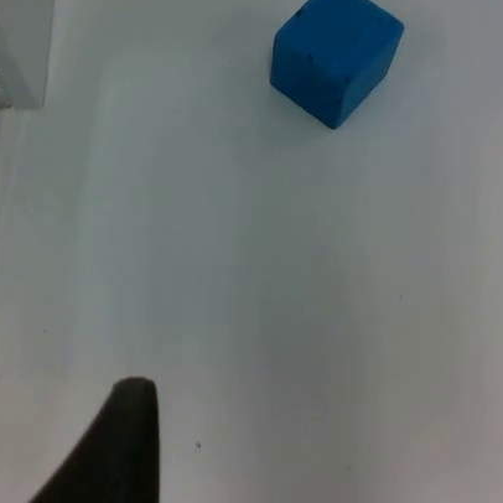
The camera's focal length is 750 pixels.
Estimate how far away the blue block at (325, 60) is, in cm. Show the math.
Physical size: about 6.9 cm
Opposite edges: (294, 103), (370, 0)
Size in pixels = sqrt((370 - 294)^2 + (103 - 0)^2) = 128 px
Distance = focal length * physical size / size in pixels = 750 * 6.9 / 128 = 40.4 cm
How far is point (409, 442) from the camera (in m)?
0.375
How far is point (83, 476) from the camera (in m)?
0.086
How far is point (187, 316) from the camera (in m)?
0.404
